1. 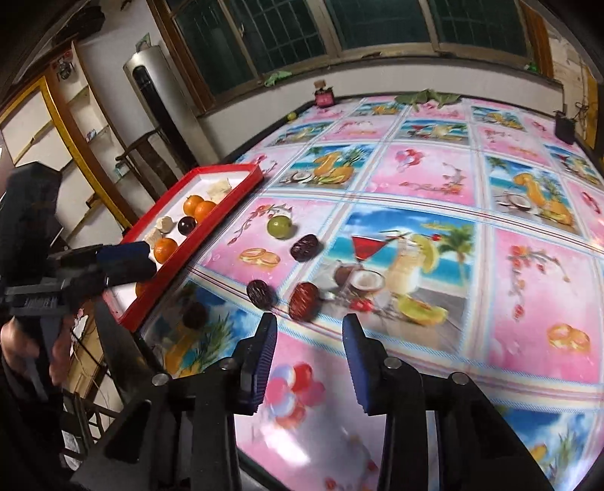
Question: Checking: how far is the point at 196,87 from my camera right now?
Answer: approximately 1484 millimetres

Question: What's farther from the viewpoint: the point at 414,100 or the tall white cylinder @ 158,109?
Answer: the tall white cylinder @ 158,109

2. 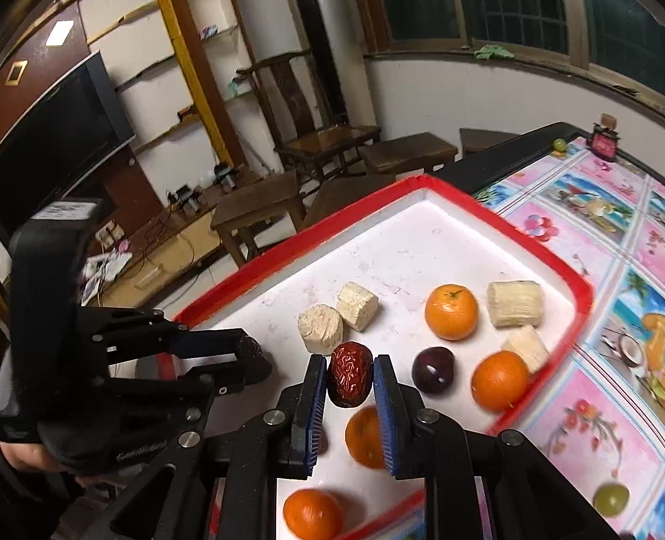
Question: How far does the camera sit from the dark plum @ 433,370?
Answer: approximately 145 millimetres

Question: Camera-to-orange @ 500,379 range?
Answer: approximately 123 millimetres

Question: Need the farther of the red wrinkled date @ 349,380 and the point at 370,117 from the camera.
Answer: the point at 370,117

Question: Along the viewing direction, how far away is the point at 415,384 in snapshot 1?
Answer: approximately 64 millimetres

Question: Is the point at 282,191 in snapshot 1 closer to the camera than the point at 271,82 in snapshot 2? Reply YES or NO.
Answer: YES

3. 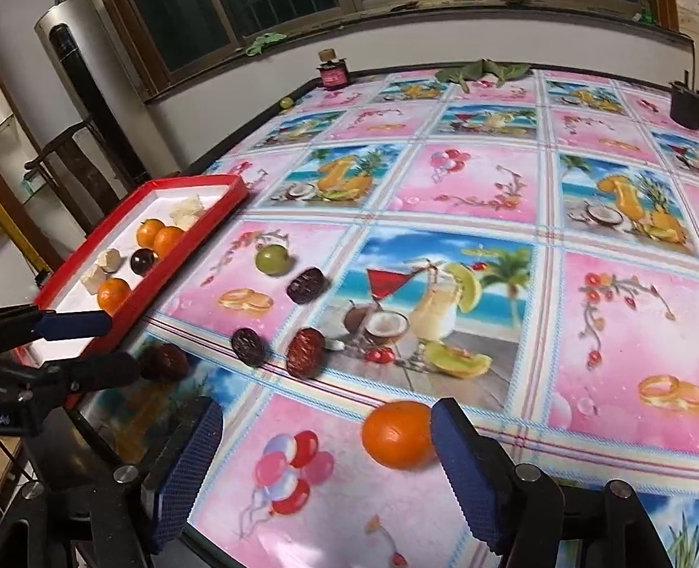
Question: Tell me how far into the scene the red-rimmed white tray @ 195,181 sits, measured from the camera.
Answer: approximately 406 millimetres

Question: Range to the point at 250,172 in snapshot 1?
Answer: approximately 352 millimetres

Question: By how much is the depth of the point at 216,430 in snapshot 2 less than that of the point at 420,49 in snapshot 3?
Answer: 989 millimetres

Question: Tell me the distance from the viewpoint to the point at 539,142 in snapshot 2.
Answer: approximately 378 millimetres

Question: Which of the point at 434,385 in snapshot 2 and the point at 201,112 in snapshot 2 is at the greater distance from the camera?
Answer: the point at 201,112 in snapshot 2

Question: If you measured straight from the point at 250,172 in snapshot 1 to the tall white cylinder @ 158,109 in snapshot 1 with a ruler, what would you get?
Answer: approximately 1751 millimetres

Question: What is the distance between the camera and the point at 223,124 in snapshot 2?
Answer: approximately 1550 millimetres

